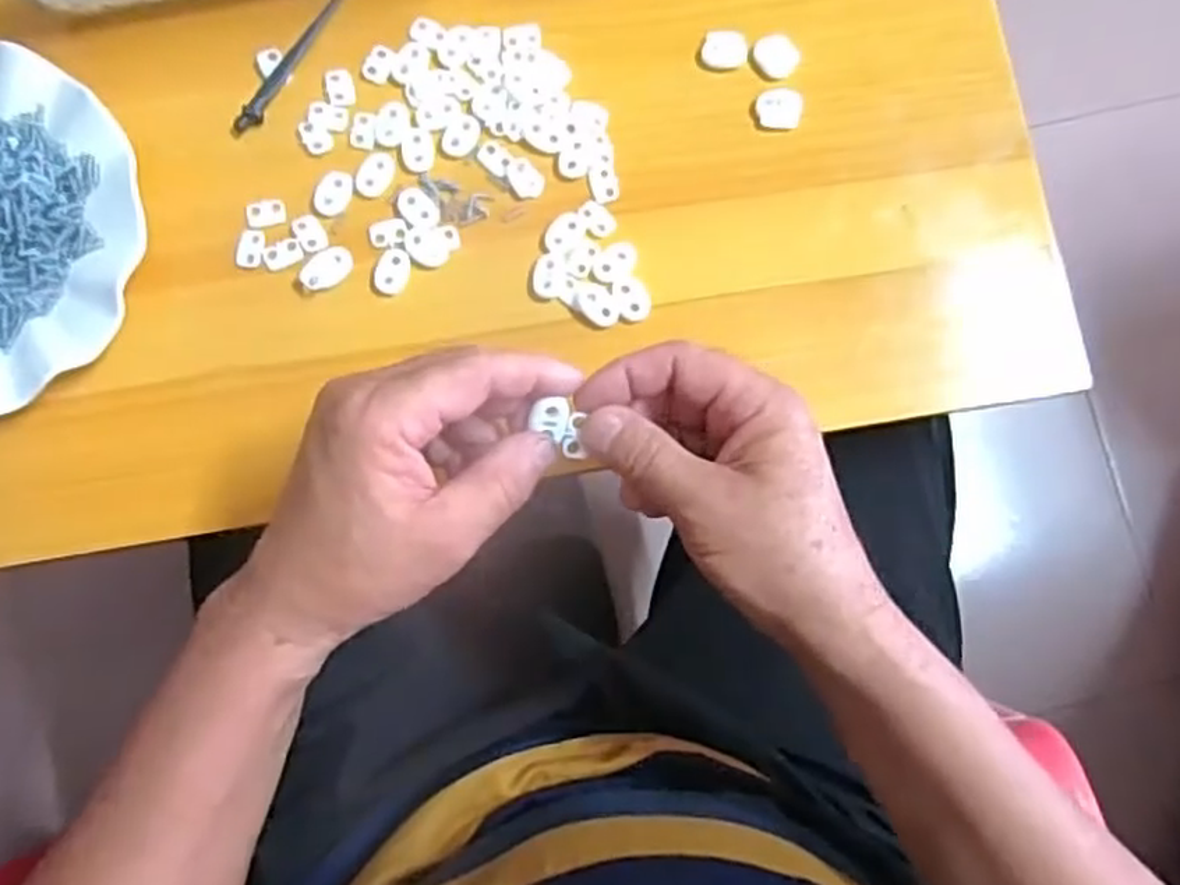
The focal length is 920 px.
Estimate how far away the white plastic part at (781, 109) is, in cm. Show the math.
Edges: (752, 108), (803, 108)
Actual size ~ 2.6 cm
Size in pixels = 803 - 752 = 51 px
Distance = focal length * actual size / size in pixels = 920 * 2.6 / 51 = 46.9 cm
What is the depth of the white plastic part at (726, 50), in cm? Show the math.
Edges: (698, 50), (749, 50)
Actual size ~ 2.6 cm
Size in pixels = 749 - 698 = 51 px
Distance = focal length * actual size / size in pixels = 920 * 2.6 / 51 = 46.9 cm
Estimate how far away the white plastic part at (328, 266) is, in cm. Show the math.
Edges: (298, 283), (352, 256)
Actual size ~ 2.9 cm
Size in pixels = sqrt((352 - 298)**2 + (283 - 256)**2) = 60 px
Distance = focal length * actual size / size in pixels = 920 * 2.9 / 60 = 44.5 cm
